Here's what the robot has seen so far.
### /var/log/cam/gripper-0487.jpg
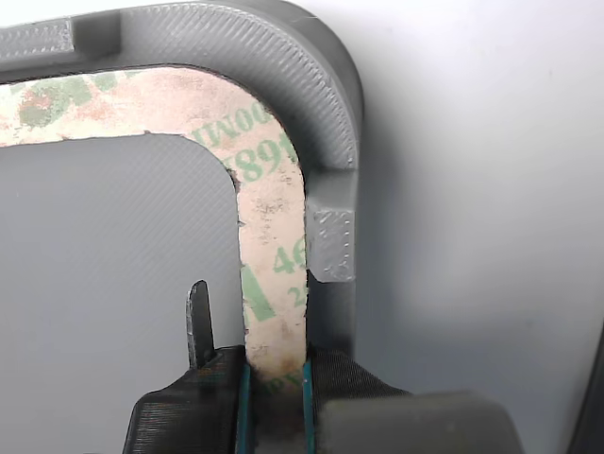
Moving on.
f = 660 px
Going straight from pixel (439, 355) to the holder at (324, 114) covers one hundred three millimetres.
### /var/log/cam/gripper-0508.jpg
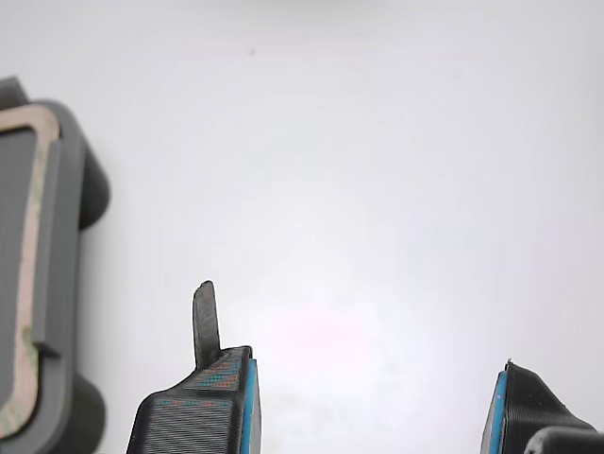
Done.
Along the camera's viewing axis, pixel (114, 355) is two hundred ninety-one millimetres out.
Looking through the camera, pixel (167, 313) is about two hundred ninety-nine millimetres away.
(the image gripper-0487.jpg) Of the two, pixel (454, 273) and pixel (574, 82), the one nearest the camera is pixel (574, 82).
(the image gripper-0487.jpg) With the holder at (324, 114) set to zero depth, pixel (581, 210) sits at fifty-five millimetres.
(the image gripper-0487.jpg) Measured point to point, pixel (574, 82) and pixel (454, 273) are sixty-four millimetres apart.
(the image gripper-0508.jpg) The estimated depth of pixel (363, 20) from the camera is three hundred seventy-three millimetres.
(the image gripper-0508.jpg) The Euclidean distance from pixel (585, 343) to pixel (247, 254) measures one hundred seventy millimetres.
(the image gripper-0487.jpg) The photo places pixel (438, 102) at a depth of one hundred sixty-one millimetres.
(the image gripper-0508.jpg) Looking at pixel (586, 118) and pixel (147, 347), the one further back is pixel (586, 118).
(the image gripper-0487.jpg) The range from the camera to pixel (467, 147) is one hundred sixty-five millimetres.
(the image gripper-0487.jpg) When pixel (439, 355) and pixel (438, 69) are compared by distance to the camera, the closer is pixel (438, 69).
